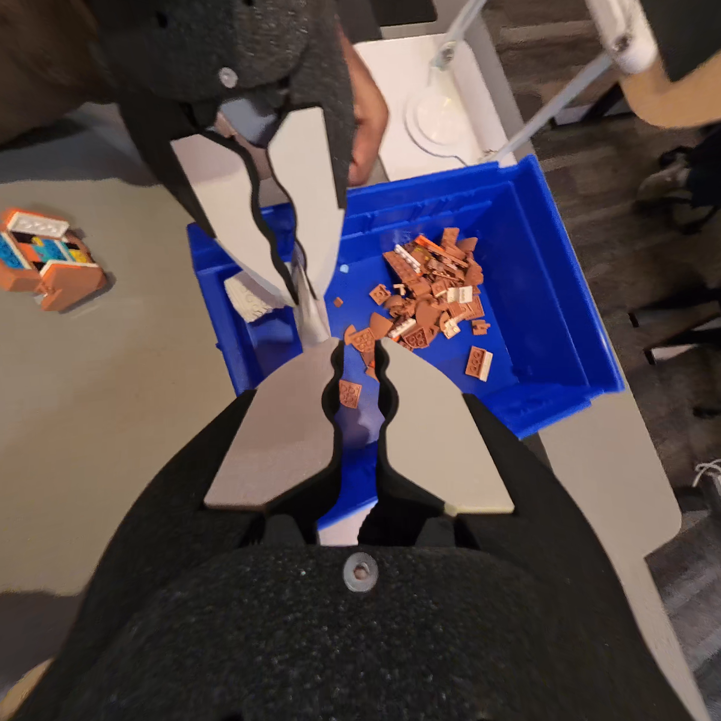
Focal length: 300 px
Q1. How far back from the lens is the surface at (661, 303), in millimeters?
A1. 1440 millimeters.

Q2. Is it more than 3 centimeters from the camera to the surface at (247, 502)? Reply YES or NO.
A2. YES.

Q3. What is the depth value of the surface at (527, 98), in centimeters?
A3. 144.3 centimeters.

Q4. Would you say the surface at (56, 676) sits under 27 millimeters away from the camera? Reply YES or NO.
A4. NO.

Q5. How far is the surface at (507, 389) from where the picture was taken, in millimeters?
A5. 330 millimeters.

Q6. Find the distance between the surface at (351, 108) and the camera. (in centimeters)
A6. 12.8 centimeters.

